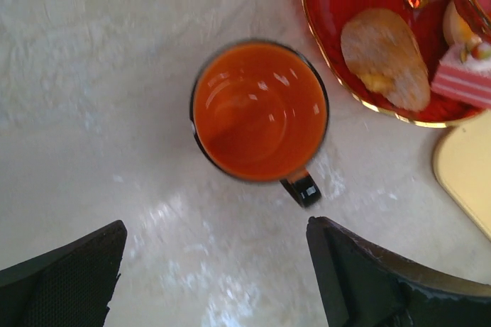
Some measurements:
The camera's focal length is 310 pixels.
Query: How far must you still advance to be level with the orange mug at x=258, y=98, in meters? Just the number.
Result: 0.146
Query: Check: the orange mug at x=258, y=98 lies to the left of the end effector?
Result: no
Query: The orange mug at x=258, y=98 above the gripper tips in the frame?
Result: yes
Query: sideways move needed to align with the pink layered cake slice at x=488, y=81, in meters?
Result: 0.205 to the right
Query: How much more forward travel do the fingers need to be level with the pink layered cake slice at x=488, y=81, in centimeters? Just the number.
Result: 13.1
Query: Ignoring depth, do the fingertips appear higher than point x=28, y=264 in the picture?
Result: yes
